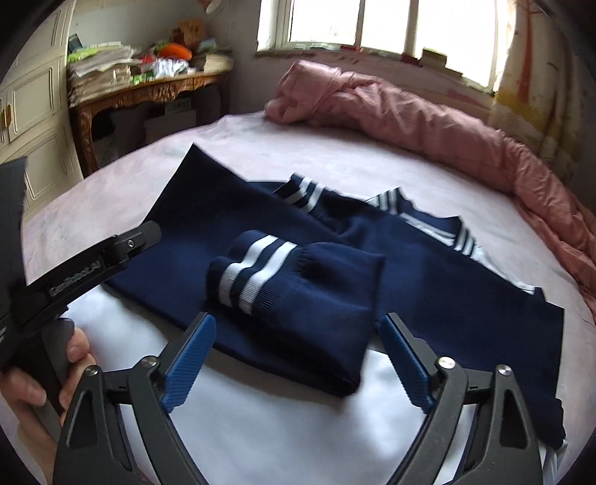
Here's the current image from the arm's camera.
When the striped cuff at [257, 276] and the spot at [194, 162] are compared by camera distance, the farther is the spot at [194, 162].
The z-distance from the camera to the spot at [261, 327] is 5.9 in.
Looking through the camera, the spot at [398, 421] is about 4.4 in away.
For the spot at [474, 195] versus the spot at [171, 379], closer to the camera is the spot at [171, 379].
